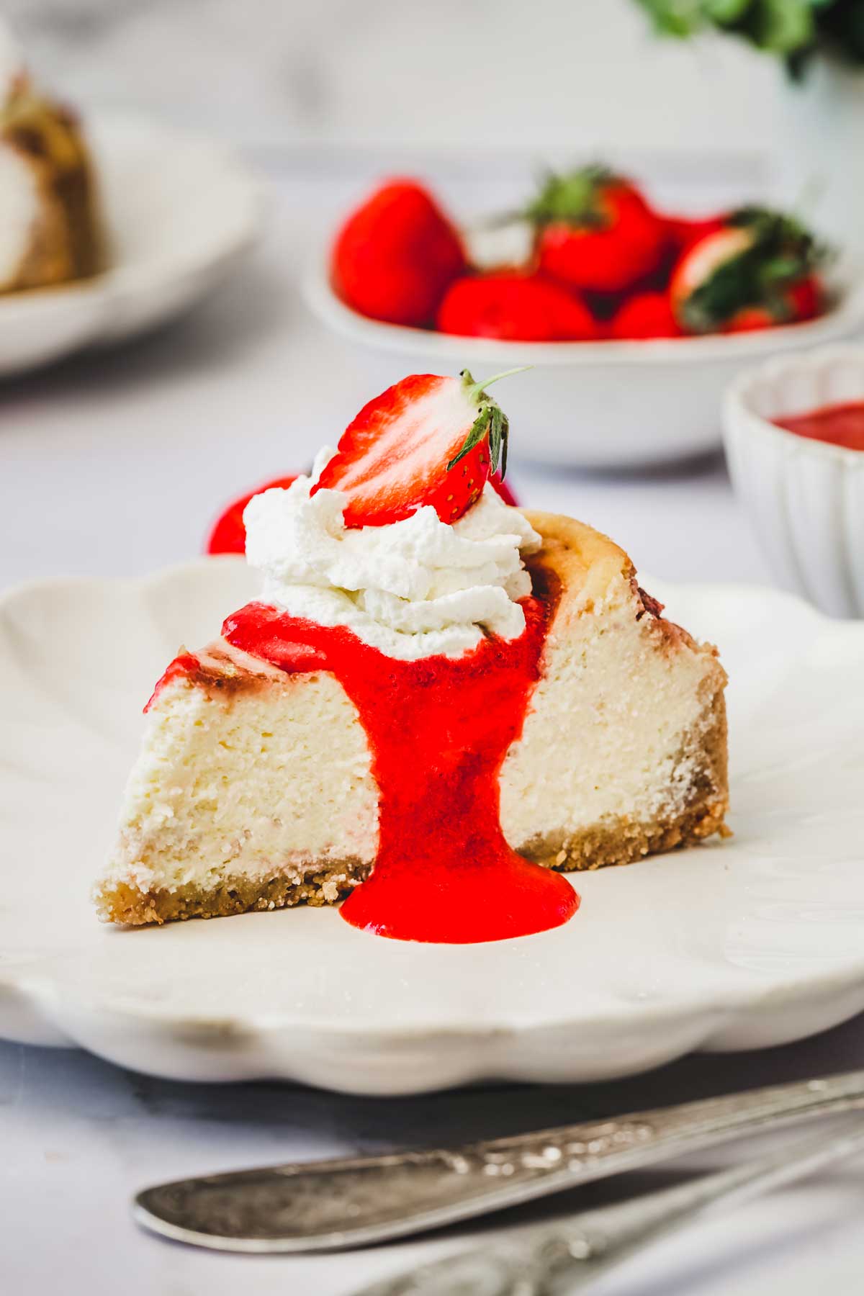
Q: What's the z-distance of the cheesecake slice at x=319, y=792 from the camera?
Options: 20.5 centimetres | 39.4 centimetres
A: 39.4 centimetres
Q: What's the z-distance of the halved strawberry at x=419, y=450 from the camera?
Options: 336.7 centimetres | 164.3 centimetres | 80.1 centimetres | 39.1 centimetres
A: 39.1 centimetres
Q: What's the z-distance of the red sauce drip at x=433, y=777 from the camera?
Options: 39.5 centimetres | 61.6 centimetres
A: 39.5 centimetres
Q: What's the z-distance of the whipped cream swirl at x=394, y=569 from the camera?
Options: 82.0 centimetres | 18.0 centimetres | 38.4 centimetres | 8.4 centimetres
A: 38.4 centimetres
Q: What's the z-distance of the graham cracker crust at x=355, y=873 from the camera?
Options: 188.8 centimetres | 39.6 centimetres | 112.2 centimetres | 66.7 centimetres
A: 39.6 centimetres
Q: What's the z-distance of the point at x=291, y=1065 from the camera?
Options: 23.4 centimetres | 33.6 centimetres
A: 33.6 centimetres
